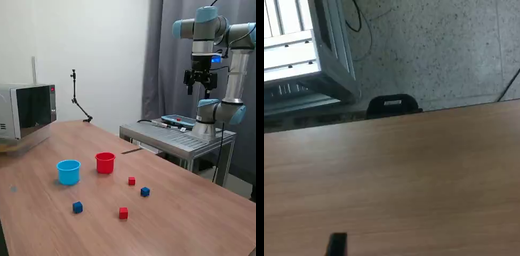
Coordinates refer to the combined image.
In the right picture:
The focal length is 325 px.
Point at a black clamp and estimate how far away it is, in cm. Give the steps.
Pixel: (391, 105)
Endpoints: (367, 108), (416, 101)
Size in the image = √((416 − 367)² + (108 − 101)²) = 49 px
Actual size ≈ 12.6 cm
Depth = focal length × actual size / size in the image = 325 × 12.6 / 49 = 83.6 cm
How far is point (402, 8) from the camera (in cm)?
119.4
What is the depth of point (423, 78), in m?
1.199
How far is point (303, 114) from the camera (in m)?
1.211
